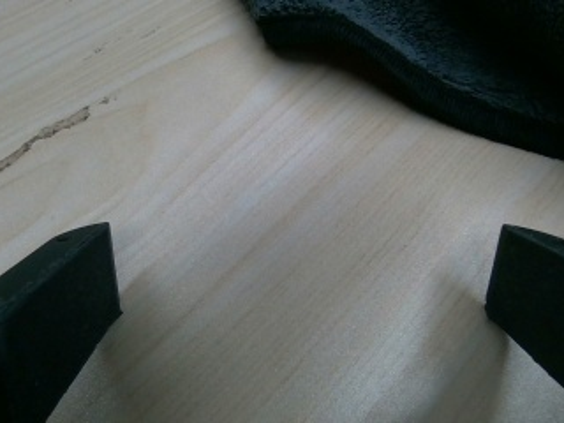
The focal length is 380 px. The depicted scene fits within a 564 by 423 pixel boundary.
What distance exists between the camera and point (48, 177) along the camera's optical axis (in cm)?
11.1

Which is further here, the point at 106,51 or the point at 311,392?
the point at 106,51

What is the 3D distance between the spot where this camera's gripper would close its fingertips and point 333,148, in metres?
0.028

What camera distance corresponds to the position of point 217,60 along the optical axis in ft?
0.442

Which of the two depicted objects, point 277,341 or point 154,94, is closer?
point 277,341

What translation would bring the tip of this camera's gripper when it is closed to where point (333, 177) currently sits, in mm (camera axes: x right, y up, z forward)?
(9, 17, 2)

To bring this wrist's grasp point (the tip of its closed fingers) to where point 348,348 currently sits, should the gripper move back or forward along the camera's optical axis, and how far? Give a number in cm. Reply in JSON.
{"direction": "back", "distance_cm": 2.0}

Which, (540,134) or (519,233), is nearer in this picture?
(519,233)

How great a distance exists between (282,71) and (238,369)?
9.7 centimetres

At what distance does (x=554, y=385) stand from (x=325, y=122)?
91 mm

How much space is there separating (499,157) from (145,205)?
0.354ft

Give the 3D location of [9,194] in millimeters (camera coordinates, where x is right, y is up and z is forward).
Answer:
(-80, 5, 108)

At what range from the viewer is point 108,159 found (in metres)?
0.114

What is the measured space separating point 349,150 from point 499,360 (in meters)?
0.068

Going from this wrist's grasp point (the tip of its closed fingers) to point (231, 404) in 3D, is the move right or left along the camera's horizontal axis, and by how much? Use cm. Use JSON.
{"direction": "left", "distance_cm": 1.7}

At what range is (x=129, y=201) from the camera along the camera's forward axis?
0.355 ft

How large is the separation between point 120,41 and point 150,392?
120 mm

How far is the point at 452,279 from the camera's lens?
0.102 m

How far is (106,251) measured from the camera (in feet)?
0.259

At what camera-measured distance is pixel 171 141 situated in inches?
4.66

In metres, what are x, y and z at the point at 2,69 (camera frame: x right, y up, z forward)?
(-0.099, 0.050, 0.130)

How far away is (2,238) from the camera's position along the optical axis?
0.333 ft

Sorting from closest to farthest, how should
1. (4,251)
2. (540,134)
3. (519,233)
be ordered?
(519,233), (4,251), (540,134)

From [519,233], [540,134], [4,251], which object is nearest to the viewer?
[519,233]

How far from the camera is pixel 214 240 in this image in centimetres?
10.4

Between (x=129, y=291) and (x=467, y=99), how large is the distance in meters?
0.116

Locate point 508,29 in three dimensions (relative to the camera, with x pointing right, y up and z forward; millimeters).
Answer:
(71, 58, 122)
